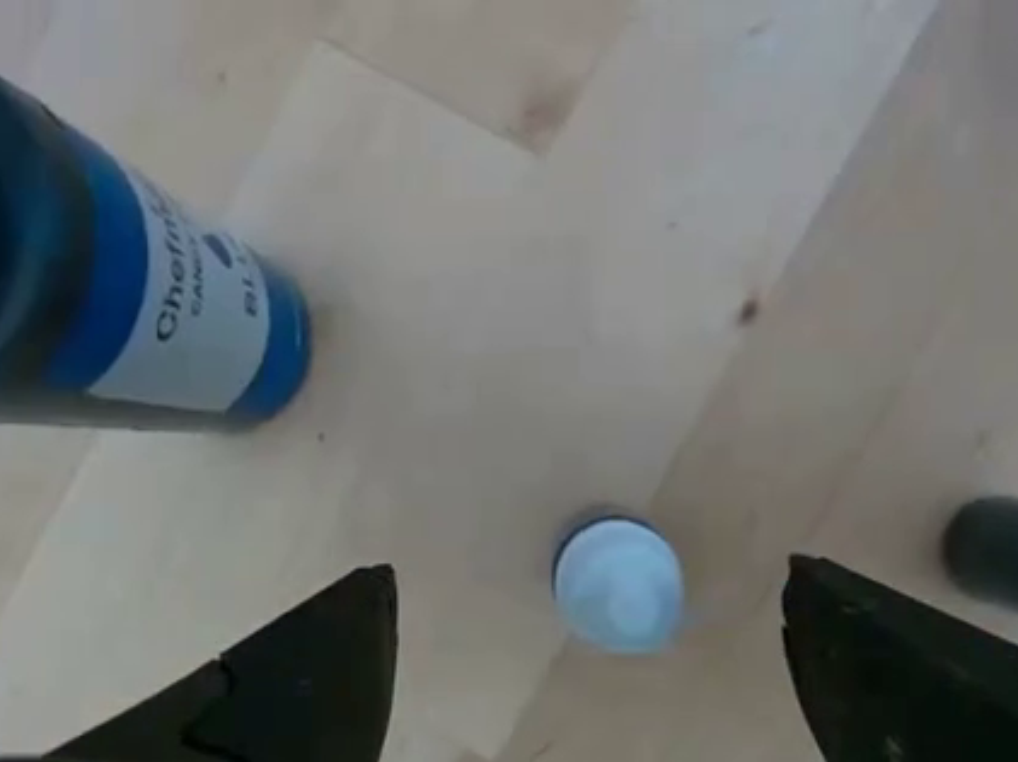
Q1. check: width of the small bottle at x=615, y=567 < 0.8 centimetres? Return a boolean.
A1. false

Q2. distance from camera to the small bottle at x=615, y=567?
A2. Around 11.8 centimetres.

